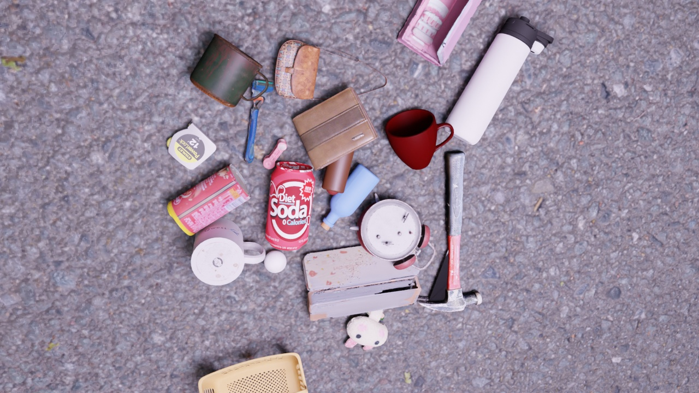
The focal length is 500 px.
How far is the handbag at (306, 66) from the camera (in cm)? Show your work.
Opposite edges: (275, 66), (387, 81)
Actual size ~ 18.8 cm
Size in pixels = sqrt((387 - 275)**2 + (81 - 66)**2) = 113 px
Depth = focal length * actual size / size in pixels = 500 * 18.8 / 113 = 83.2 cm
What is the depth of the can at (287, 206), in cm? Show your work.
Opposite edges: (295, 162), (285, 250)
Actual size ~ 15.3 cm
Size in pixels = sqrt((295 - 285)**2 + (250 - 162)**2) = 89 px
Depth = focal length * actual size / size in pixels = 500 * 15.3 / 89 = 86.0 cm
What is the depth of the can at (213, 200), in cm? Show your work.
Opposite edges: (175, 222), (243, 178)
Actual size ~ 13.4 cm
Size in pixels = sqrt((243 - 175)**2 + (222 - 178)**2) = 81 px
Depth = focal length * actual size / size in pixels = 500 * 13.4 / 81 = 82.7 cm
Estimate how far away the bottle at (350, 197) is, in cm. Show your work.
Opposite edges: (370, 170), (324, 228)
Actual size ~ 13.2 cm
Size in pixels = sqrt((370 - 324)**2 + (228 - 170)**2) = 74 px
Depth = focal length * actual size / size in pixels = 500 * 13.2 / 74 = 89.2 cm
